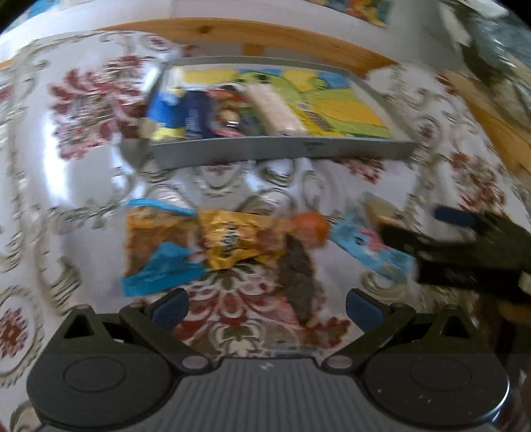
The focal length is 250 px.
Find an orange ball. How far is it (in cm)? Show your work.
Position in the image: (310, 227)
Endpoints: (296, 216), (325, 240)
Apparent span = sqrt((325 - 296)^2 + (240 - 216)^2) = 38 px
Real span: about 3.6 cm
Distance = focal length * real span / apparent span = 250 * 3.6 / 38 = 23.7 cm
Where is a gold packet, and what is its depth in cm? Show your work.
Position in the image: (233, 237)
Endpoints: (203, 239), (284, 239)
Apparent span = 284 - 203 = 81 px
Real span: about 7.1 cm
Distance = focal length * real span / apparent span = 250 * 7.1 / 81 = 21.9 cm
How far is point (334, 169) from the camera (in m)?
0.278
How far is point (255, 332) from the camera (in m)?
0.165
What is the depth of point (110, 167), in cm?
20.5
